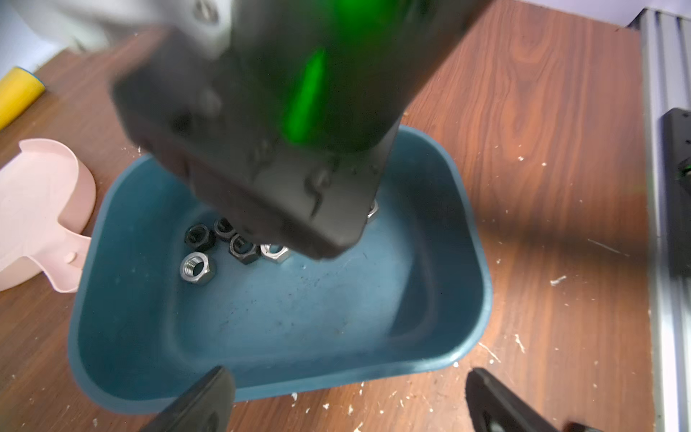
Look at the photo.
**distance from fingertips to the black nut near (200, 239)? (in centimetres)**
18.6 cm.

**If the hand keeps moving straight where it points, how far until the fingertips are level with the silver nut near (198, 276)? (in centimetres)**
10.2 cm.

**Is the silver nut near (198, 276) left or right of the robot hand?**
Left.

